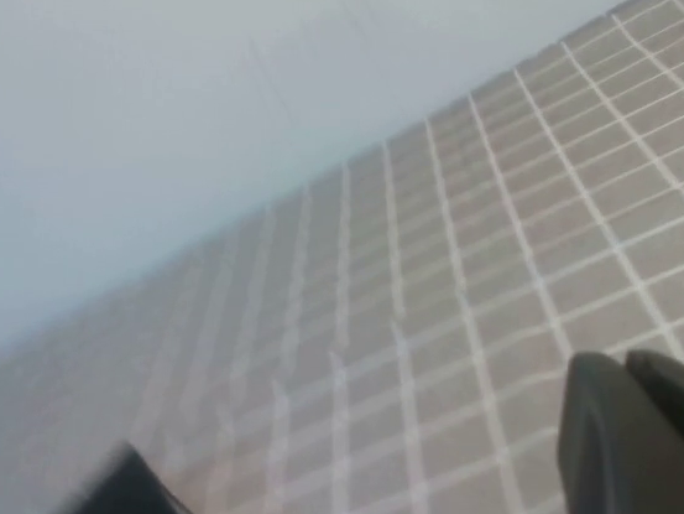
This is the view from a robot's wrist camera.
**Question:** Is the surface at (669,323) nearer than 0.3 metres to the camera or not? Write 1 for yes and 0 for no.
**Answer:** 0

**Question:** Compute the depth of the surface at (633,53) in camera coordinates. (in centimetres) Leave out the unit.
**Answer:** 69.7

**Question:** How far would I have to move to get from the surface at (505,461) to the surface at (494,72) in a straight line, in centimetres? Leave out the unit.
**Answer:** 51.0

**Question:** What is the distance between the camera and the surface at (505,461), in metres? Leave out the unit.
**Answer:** 0.378

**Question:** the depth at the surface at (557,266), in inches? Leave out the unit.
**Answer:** 19.2

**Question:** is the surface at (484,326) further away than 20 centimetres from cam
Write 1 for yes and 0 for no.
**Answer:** 1

